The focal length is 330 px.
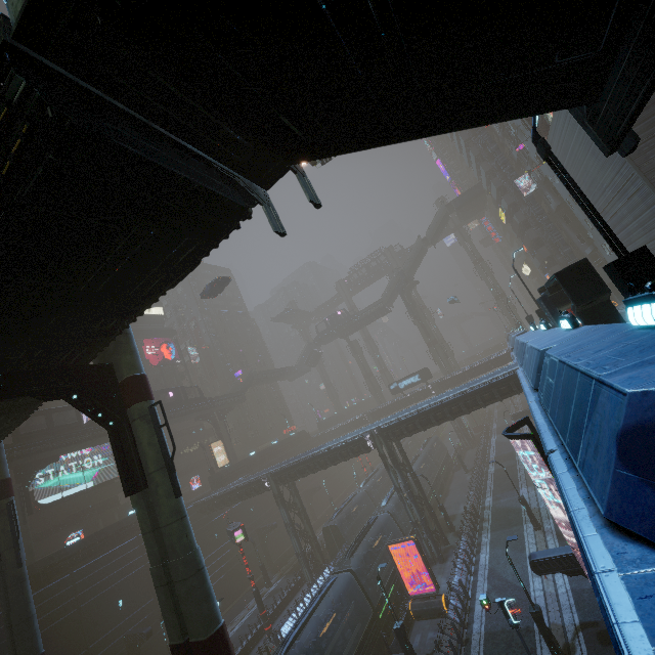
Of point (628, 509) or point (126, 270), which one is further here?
point (126, 270)

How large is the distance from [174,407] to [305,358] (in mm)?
32896

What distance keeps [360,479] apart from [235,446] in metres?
26.7

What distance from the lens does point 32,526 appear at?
118 feet

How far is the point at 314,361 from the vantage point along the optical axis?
7394 cm

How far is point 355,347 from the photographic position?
73875 mm

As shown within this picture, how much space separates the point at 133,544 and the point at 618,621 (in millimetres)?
42602

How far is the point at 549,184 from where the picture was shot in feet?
127

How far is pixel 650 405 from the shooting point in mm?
2131

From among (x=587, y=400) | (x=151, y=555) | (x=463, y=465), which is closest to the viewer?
(x=587, y=400)

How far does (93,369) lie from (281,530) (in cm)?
4668

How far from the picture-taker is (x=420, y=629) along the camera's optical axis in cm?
2133

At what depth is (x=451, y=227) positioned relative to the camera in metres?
74.4

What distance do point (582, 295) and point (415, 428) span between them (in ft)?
63.1

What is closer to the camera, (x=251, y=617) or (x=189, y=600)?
(x=189, y=600)

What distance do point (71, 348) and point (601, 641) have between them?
26.1 meters

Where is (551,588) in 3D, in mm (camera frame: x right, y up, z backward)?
(13454, -15732, -19703)

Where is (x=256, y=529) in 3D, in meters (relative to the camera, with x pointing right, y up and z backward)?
(-9.83, -27.95, -45.28)

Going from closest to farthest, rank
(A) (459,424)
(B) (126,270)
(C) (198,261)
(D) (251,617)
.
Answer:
(B) (126,270), (C) (198,261), (D) (251,617), (A) (459,424)

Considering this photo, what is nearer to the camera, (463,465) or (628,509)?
(628,509)

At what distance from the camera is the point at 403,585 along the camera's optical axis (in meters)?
22.9

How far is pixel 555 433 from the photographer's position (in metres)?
4.60

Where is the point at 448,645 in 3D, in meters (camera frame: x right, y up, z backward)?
(6.84, -17.94, -18.48)
